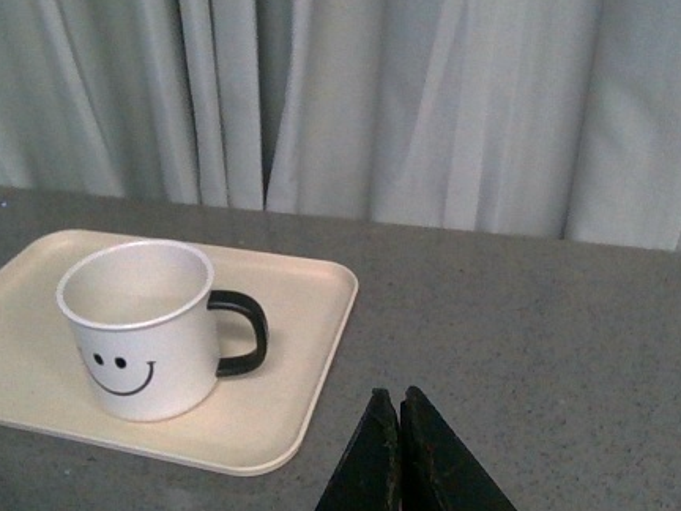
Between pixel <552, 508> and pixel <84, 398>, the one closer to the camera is pixel <552, 508>.
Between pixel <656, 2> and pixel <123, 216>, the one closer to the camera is pixel <656, 2>.
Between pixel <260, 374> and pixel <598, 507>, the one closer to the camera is pixel <598, 507>.
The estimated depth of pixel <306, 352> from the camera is 47.1 cm.
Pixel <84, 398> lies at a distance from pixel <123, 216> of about 27.9 cm.
